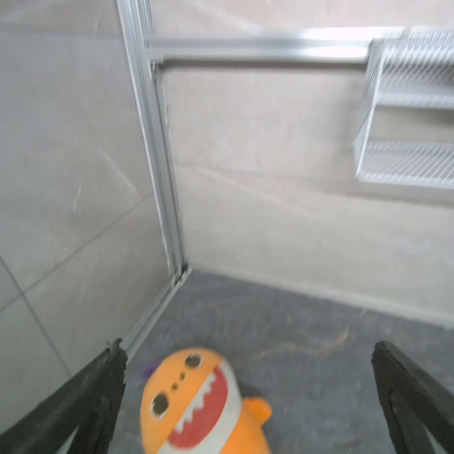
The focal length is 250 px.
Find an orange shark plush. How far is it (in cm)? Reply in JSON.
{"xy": [195, 417], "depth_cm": 28.4}
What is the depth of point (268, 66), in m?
0.395
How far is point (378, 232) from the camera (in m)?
0.468
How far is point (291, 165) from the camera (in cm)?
45.6
